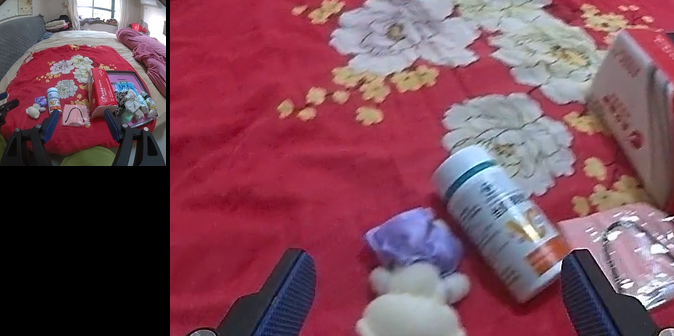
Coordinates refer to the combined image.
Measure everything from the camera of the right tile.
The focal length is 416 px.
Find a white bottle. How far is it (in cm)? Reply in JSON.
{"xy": [499, 226], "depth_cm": 25.7}
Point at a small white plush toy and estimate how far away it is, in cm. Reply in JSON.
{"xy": [412, 316], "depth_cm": 21.6}
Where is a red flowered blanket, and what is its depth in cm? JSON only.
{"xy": [215, 156], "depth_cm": 30.6}
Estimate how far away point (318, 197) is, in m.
0.293
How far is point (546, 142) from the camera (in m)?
0.343
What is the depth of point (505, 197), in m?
0.266
